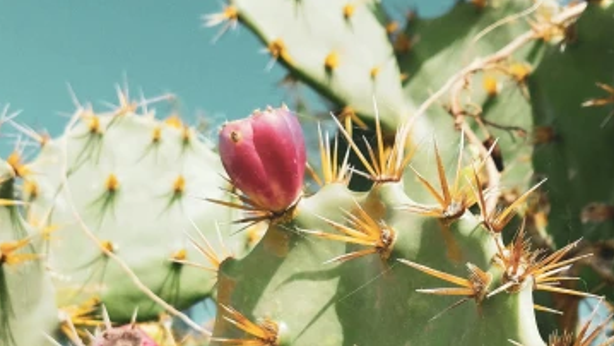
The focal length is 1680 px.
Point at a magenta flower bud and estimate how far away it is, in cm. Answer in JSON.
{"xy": [265, 158], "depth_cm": 73.5}
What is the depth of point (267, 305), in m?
0.75
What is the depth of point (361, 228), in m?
0.73
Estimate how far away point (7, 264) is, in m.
0.92
